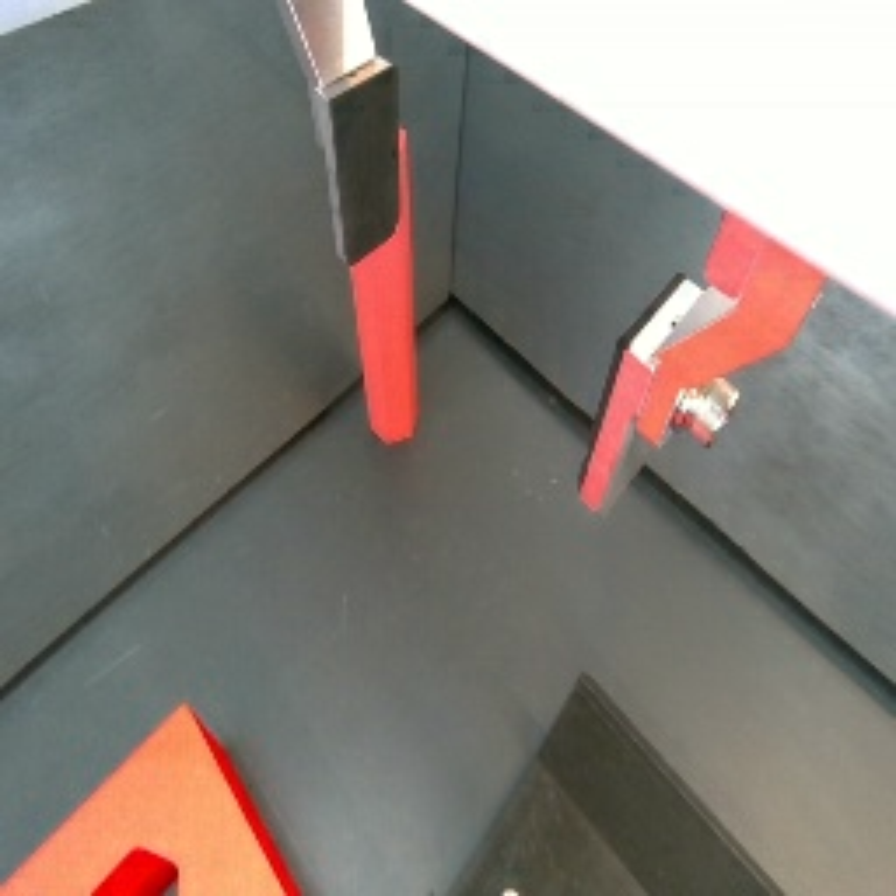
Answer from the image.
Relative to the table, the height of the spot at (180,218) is 3.8 inches.
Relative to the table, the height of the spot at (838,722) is 0.0 inches.
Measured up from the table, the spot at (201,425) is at 1.3 inches.
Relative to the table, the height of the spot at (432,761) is 0.0 inches.
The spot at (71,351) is 3.1 inches above the table.
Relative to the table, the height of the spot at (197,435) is 1.2 inches.
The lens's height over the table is 11.2 inches.
